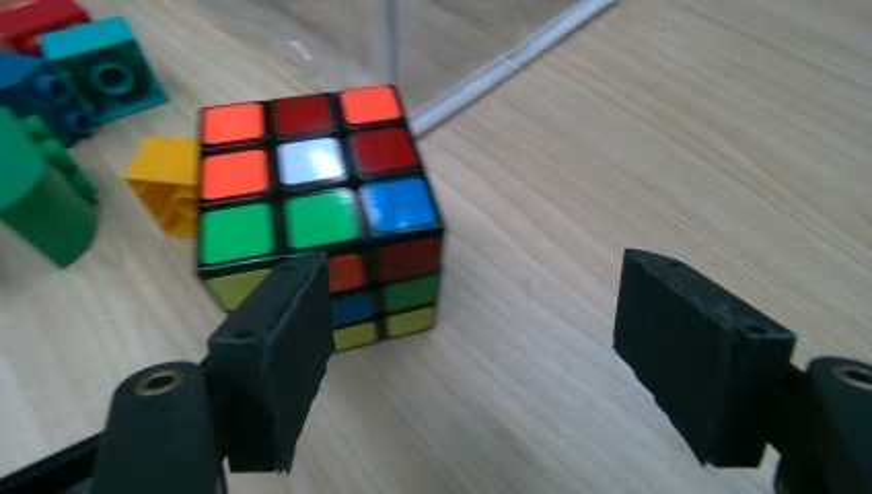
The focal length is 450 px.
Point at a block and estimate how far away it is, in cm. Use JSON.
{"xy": [161, 169], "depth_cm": 14.1}
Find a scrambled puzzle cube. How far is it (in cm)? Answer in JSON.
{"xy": [315, 186], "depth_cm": 10.8}
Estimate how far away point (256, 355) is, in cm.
6.1
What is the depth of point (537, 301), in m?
0.159
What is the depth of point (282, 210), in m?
0.103
